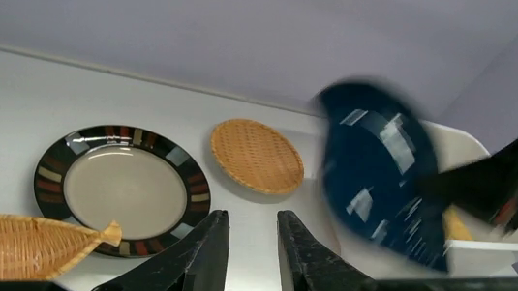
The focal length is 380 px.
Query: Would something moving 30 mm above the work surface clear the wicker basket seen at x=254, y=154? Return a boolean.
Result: True
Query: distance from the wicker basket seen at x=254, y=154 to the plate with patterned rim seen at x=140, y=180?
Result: Approx. 216 mm.
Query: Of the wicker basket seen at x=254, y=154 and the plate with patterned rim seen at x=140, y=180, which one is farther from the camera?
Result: The wicker basket.
